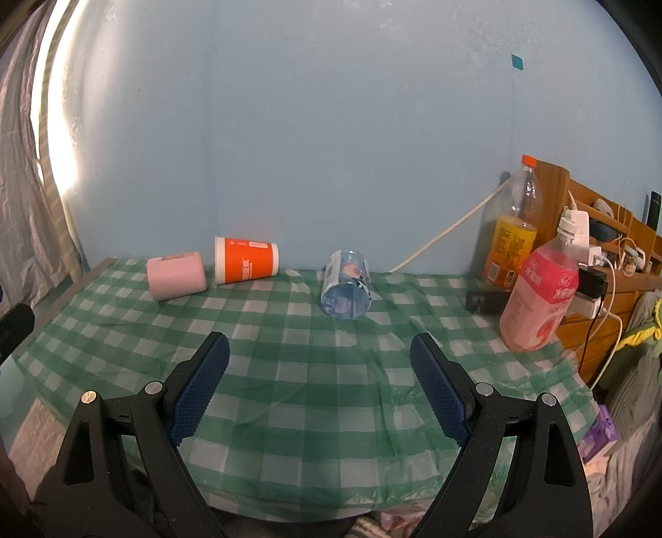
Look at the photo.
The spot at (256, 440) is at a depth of 20.1 cm.
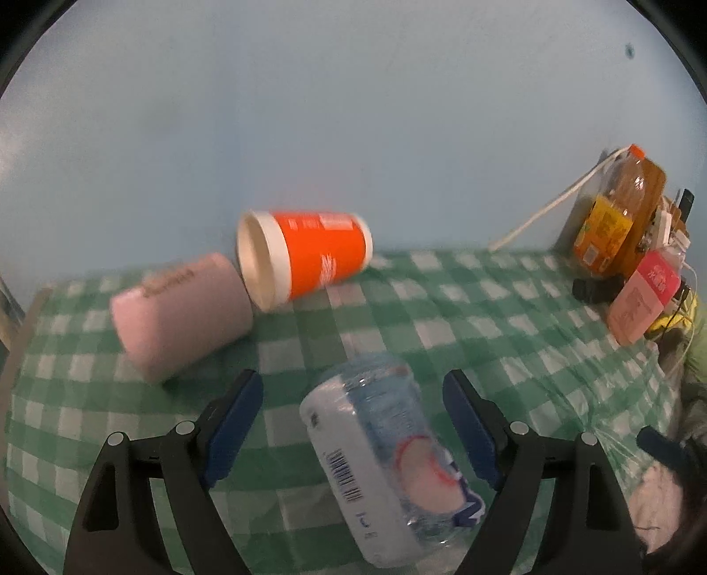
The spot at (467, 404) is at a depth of 8.7 cm.
